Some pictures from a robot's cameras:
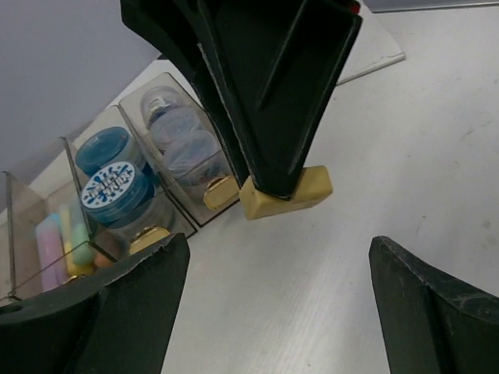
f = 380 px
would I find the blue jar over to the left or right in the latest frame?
left

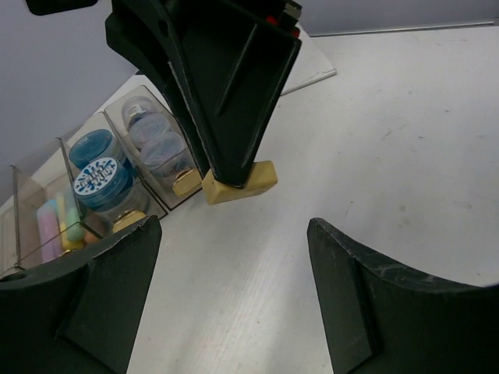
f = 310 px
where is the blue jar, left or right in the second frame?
left

